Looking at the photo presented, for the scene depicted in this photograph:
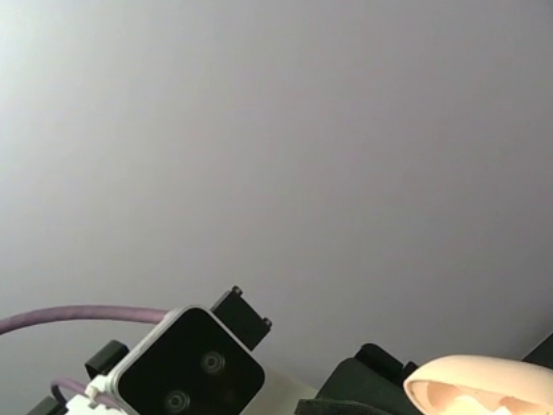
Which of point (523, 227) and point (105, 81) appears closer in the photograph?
point (105, 81)

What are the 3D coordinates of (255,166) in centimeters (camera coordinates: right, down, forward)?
(-2.3, -5.0, 73.2)

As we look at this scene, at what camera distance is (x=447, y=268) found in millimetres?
797

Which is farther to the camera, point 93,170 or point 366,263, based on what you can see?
point 366,263

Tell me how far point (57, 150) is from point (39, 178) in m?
0.037

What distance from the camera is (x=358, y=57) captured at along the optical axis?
0.745m

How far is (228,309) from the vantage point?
0.226 meters

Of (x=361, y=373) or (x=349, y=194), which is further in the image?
(x=349, y=194)

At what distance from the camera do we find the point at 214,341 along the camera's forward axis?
210mm

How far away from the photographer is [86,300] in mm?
709

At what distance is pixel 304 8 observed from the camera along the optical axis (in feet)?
2.383

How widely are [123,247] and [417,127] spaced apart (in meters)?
0.404

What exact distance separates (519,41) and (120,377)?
77.5 cm

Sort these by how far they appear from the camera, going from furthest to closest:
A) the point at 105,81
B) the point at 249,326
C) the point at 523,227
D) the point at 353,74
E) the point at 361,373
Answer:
the point at 523,227 > the point at 353,74 > the point at 105,81 > the point at 249,326 > the point at 361,373

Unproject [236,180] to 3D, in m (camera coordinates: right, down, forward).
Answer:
(-0.046, -0.032, 0.729)

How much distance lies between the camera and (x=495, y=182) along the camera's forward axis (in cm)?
80.2

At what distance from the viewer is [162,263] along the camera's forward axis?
0.722 meters

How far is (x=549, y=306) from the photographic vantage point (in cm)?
83.5

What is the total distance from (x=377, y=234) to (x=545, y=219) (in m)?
0.276

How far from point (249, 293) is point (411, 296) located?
0.228m

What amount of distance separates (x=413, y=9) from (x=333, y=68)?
136mm

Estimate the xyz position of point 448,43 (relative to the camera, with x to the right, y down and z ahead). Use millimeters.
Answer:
(235, -223, 769)

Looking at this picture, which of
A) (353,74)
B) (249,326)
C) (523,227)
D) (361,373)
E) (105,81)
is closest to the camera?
(361,373)
